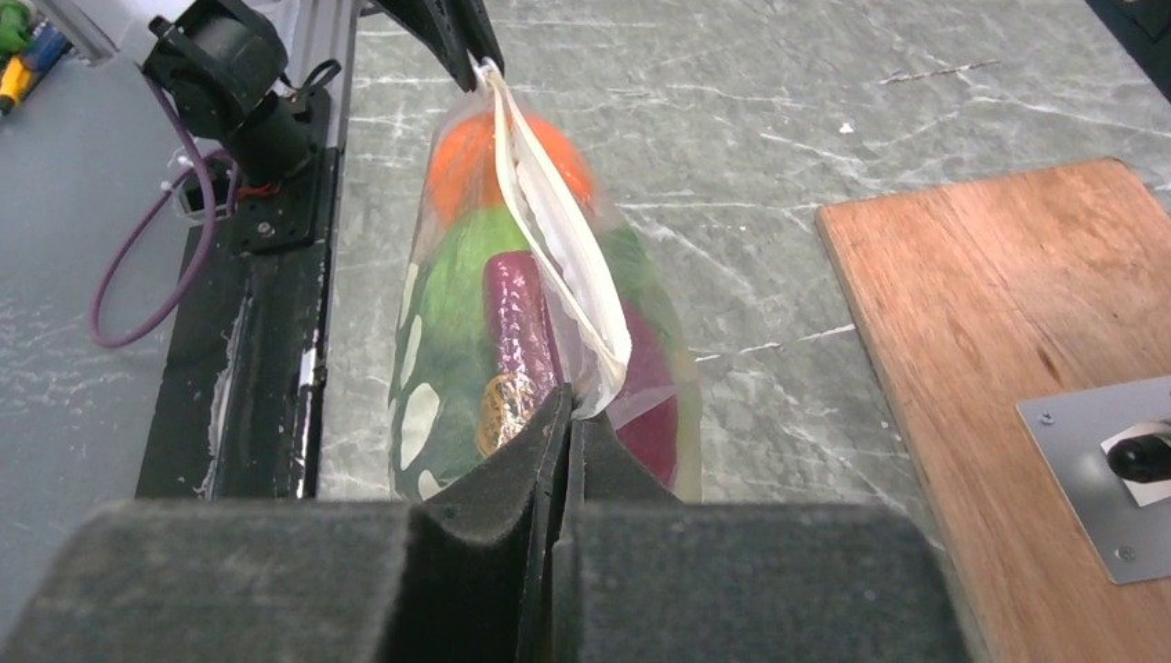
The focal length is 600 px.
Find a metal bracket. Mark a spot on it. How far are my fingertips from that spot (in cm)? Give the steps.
Where the fingertips would meet: at (573, 404), depth ≈ 14.9 cm
Metal bracket: at (1075, 420), depth ≈ 33.7 cm
Forward = object depth − fingertip depth = 33.7 − 14.9 = 18.8 cm
Right of the fingertips ≈ 27.8 cm
Down from the fingertips ≈ 3.4 cm
Straight-line distance = √(forward² + right² + down²) = √(18.8² + 27.8² + 3.4²) = 33.7 cm
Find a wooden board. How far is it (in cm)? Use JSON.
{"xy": [1005, 270], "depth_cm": 39.4}
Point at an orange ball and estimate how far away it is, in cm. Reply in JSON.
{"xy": [461, 171], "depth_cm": 25.9}
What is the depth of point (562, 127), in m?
0.534
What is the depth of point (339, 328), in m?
0.453
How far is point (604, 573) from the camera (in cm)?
3.1
